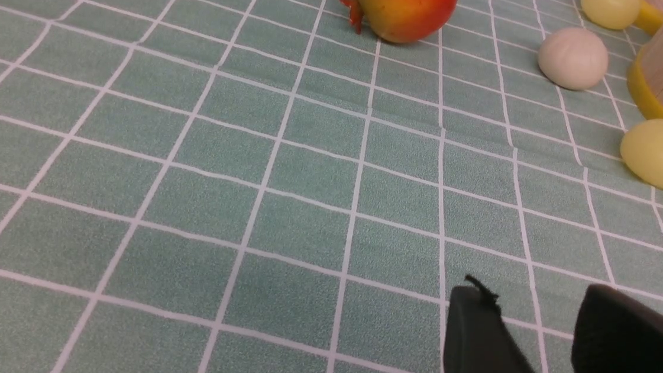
**Question:** In this picture, how far from the camera is pixel (332, 306)?
**Answer:** Approx. 234 mm

**Question:** Measure the straight-line distance from pixel (490, 357) to pixel (620, 58).
**Answer:** Approx. 483 mm

**Question:** Pixel (243, 64) or pixel (16, 142), farther from camera?
**Answer:** Pixel (243, 64)

**Question:** What distance separates pixel (191, 279) from the camera?
**Answer:** Approx. 225 mm

**Question:** depth from camera for pixel (490, 357)
**Answer:** Approx. 88 mm

**Question:** What margin of depth does pixel (620, 58) have over pixel (557, 337)?
**Answer:** Approx. 233 mm

**Question:** Estimate the true distance between pixel (16, 142) and pixel (243, 64).
**Answer:** Approx. 138 mm

